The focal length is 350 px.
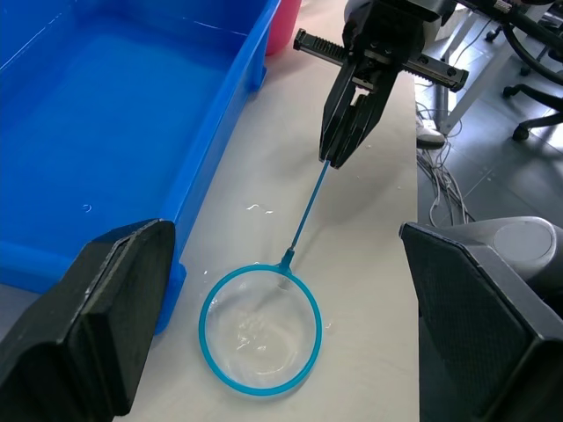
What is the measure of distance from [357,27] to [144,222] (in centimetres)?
20.2

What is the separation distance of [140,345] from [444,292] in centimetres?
6.7

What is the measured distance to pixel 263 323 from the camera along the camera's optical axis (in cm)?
21.6

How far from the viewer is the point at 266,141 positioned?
31.4 cm

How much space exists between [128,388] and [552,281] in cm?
39.8

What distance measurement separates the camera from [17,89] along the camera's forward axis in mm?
272

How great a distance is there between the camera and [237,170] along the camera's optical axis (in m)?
0.29

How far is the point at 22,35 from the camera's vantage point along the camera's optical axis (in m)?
0.27

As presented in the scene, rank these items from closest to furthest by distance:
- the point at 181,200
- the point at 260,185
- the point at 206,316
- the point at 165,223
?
the point at 165,223 → the point at 181,200 → the point at 206,316 → the point at 260,185

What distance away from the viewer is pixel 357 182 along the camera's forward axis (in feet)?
1.00

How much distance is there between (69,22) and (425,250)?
364mm

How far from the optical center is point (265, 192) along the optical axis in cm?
27.7

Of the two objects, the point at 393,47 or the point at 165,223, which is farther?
the point at 393,47

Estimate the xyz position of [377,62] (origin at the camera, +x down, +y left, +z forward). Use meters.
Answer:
(-0.095, -0.063, 0.223)

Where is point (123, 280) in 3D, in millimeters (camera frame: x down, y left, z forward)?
(13, 28, 62)

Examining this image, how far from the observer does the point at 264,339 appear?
0.21 meters

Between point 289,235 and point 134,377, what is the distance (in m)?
0.19

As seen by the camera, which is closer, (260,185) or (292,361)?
(292,361)

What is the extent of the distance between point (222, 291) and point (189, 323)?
0.092 ft

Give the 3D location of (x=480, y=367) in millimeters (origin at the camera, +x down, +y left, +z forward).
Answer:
(30, -38, 64)

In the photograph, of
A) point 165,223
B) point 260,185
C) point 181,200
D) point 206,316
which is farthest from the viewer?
point 260,185

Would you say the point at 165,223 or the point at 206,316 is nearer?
the point at 165,223

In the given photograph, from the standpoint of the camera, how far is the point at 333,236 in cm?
26.2
